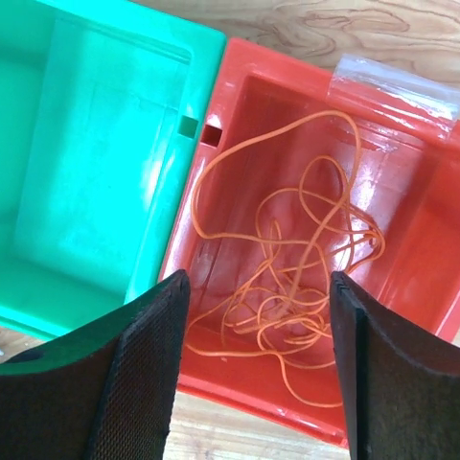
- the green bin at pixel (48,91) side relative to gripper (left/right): left
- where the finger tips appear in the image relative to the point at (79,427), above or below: above
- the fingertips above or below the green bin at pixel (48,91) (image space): below
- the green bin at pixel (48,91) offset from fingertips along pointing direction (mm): 123
